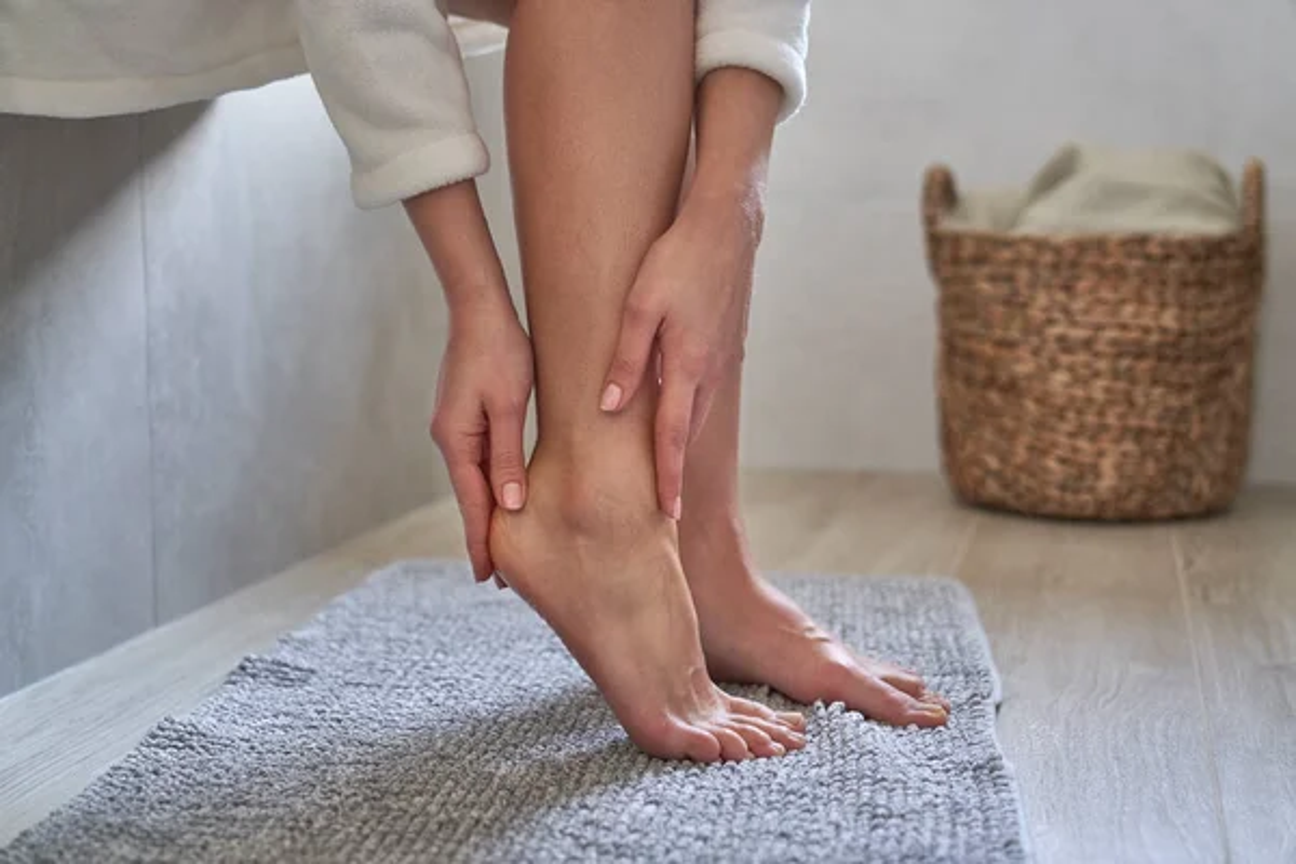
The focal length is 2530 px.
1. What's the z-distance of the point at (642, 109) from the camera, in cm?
166 cm
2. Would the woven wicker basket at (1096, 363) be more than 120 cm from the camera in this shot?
yes
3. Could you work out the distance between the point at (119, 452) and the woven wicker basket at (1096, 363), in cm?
106 cm
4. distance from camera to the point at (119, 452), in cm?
201 cm
